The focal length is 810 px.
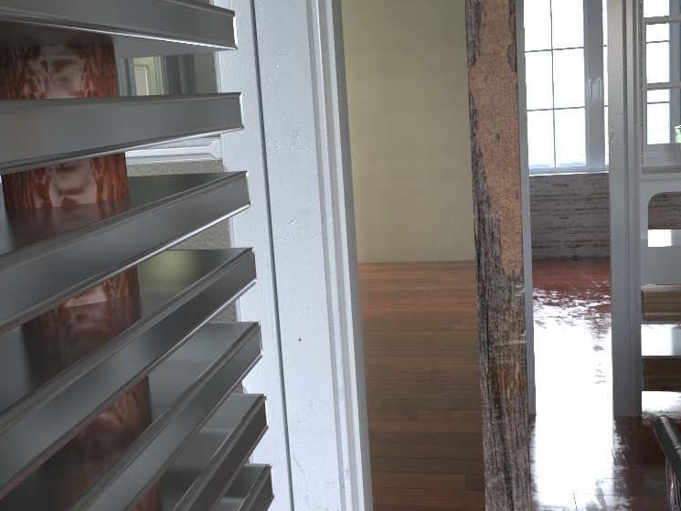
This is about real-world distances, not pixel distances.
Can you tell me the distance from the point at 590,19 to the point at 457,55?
4.08 ft

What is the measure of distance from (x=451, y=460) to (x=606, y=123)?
4798mm

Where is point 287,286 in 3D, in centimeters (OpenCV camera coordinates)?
(-10, 6, 151)

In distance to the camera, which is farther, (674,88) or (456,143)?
(456,143)

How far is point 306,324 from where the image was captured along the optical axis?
1.52m

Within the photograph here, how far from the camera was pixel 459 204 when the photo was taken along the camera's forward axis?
7.81 m

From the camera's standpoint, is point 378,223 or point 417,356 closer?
point 417,356

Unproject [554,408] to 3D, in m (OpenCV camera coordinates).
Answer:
(1.11, 0.79, 4.26)

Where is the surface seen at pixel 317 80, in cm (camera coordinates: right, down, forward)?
(-4, -31, 143)

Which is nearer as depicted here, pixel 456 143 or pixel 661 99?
pixel 661 99

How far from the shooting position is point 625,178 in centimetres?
386

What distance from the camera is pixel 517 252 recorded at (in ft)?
3.79

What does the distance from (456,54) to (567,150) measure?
139 cm

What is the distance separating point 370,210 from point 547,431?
168 inches

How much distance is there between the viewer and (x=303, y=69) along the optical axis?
1420 mm

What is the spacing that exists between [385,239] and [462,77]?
1.74 m

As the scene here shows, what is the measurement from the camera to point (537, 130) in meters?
7.67

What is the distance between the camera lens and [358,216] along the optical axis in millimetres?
8011

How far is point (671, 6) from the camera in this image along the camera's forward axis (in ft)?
13.1

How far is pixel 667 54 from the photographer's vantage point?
4055 mm

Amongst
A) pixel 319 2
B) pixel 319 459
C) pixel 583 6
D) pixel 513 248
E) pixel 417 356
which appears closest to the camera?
pixel 513 248

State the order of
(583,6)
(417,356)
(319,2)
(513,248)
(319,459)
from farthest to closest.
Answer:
1. (583,6)
2. (417,356)
3. (319,459)
4. (319,2)
5. (513,248)

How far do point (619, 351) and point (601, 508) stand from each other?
1.01 m
